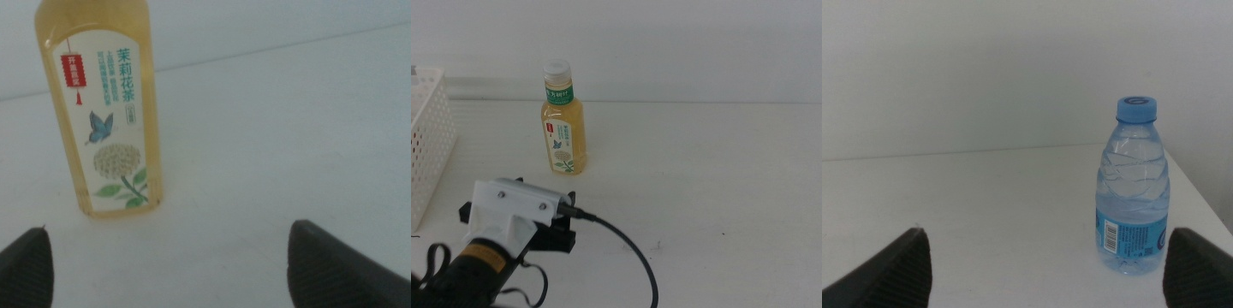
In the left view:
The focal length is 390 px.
### What is the lateral distance, with direction, from the gripper tips to the bottle at (106, 111)?
The sideways correction needed to align the end effector with the bottle at (106, 111) is 31 mm to the left.

### What forward distance along the gripper's axis separates the fingertips from the bottle at (106, 111)?
Depth-wise, along the approach, the bottle at (106, 111) lies in front of the fingers by 110 mm.

### From the end effector's own viewpoint, up or down to point at the bottle at (106, 111)?
In the camera picture, the vertical way to aim at the bottle at (106, 111) is up.

